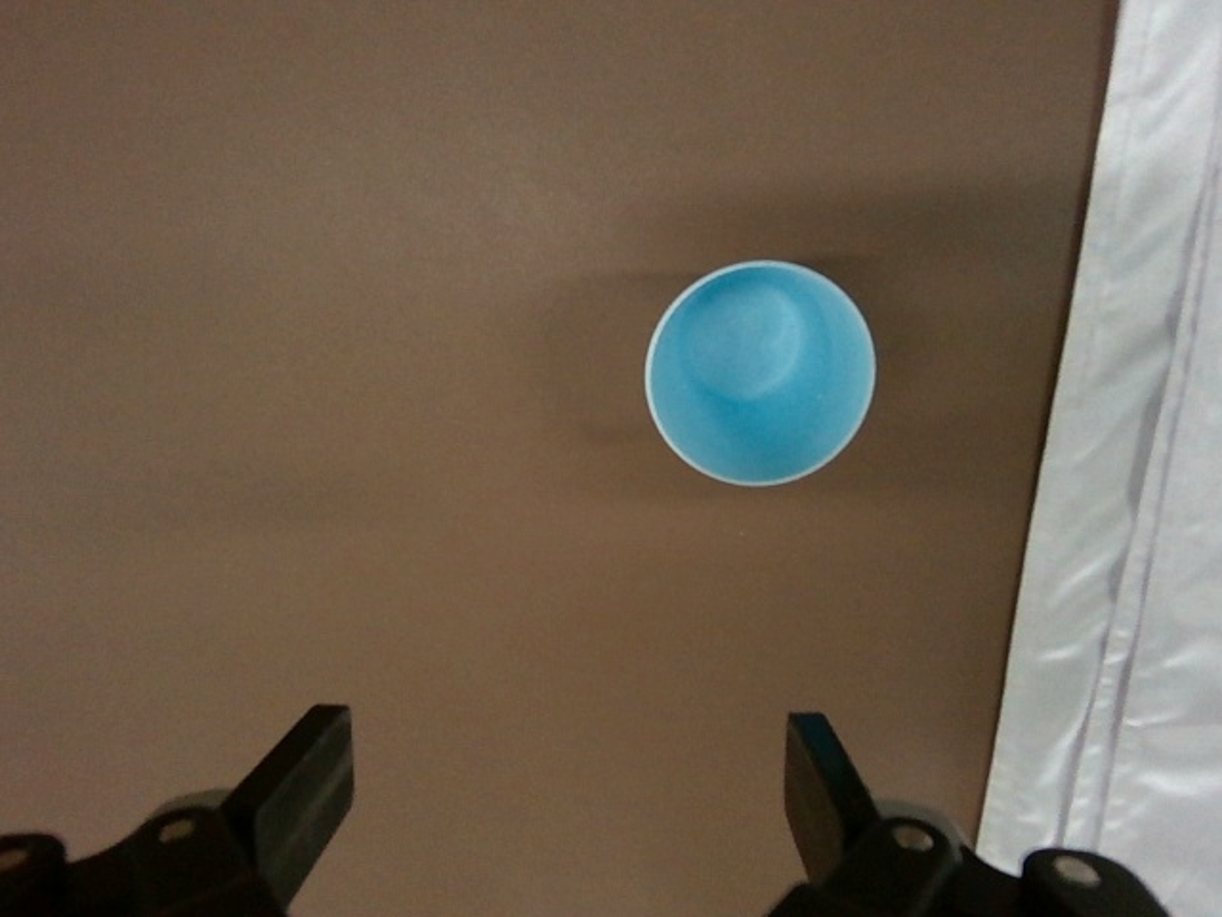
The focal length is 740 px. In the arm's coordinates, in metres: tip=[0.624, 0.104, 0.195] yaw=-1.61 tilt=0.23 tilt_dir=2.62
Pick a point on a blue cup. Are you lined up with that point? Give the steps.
Blue cup: pixel (760, 352)
Spot straight below the gripper: (637, 481)
Error right in the image ≈ 0.055 m
Error up in the image ≈ 0.061 m
Image right, in the arm's axes = (cos(yaw), sin(yaw)) = (cos(-1.61), sin(-1.61)) = (-0.039, -0.999)
Image up, in the arm's axes = (-sin(yaw), cos(yaw)) = (0.999, -0.039)
Move = error right × image right + error up × image up = 0.055 × (-0.039, -0.999) + 0.061 × (0.999, -0.039) = (0.059, -0.057) m
Goal = tip + move = (0.624, 0.104) + (0.059, -0.057) = (0.683, 0.047) m
Length of the move = √(0.059² + (-0.057)²) = 0.082 m
Lined up (within 0.02 m)? 0.082 ≥ 0.02, so no
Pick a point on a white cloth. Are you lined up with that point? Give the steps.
White cloth: pixel (1110, 730)
Spot straight below the gripper: (637, 481)
Error right in the image ≈ 0.234 m
Error up in the image ≈ -0.129 m
Image right, in the arm's axes = (cos(yaw), sin(yaw)) = (cos(-1.61), sin(-1.61)) = (-0.039, -0.999)
Image up, in the arm's axes = (-sin(yaw), cos(yaw)) = (0.999, -0.039)
Move = error right × image right + error up × image up = 0.234 × (-0.039, -0.999) + (-0.129) × (0.999, -0.039) = (-0.138, -0.229) m
Goal = tip + move = (0.624, 0.104) + (-0.138, -0.229) = (0.486, -0.125) m
Length of the move = √((-0.138)² + (-0.229)²) = 0.267 m
Lined up (within 0.02 m)? 0.267 ≥ 0.02, so no
